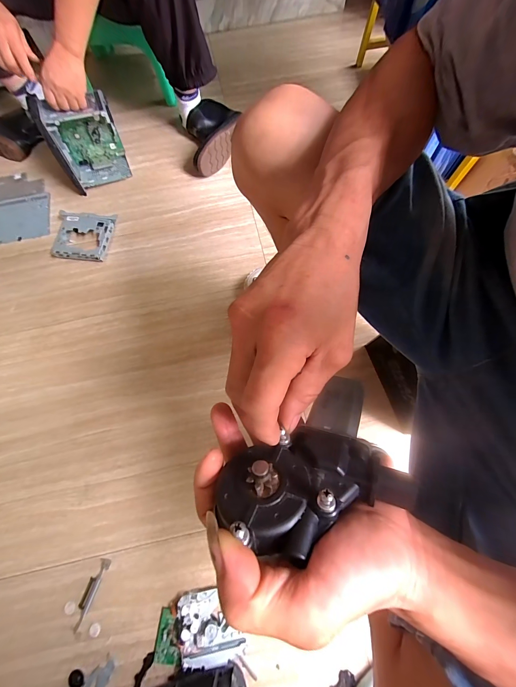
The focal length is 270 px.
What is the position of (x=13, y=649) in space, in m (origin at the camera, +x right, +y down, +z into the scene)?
(-0.472, 0.591, 0.526)

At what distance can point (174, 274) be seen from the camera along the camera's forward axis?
74.1 centimetres

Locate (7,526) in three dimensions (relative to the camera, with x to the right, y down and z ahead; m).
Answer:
(-0.535, 0.391, 0.582)

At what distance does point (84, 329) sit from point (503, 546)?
83.1 centimetres

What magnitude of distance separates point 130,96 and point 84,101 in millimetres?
460

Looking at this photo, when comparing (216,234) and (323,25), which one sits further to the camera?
(323,25)

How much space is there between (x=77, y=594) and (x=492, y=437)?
2.558 ft

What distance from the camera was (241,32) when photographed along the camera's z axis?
0.89 meters

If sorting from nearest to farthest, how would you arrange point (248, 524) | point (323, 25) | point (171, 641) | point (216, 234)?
point (248, 524)
point (171, 641)
point (216, 234)
point (323, 25)

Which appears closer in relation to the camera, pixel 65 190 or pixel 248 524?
pixel 248 524

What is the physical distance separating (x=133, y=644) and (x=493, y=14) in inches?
37.53

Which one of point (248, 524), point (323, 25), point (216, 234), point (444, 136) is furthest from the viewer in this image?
point (323, 25)

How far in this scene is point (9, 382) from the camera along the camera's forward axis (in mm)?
666

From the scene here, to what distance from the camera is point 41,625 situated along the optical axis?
536 millimetres

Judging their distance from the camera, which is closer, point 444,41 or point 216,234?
point 444,41

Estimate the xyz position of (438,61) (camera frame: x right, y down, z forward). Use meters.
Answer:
(0.145, -0.227, 0.219)

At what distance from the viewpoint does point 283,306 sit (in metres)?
0.14

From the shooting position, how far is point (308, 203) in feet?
0.64

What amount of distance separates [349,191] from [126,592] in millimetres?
773

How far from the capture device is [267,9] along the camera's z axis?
0.85m

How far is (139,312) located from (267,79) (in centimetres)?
86.7

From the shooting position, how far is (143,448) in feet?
2.04

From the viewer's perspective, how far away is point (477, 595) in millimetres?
146
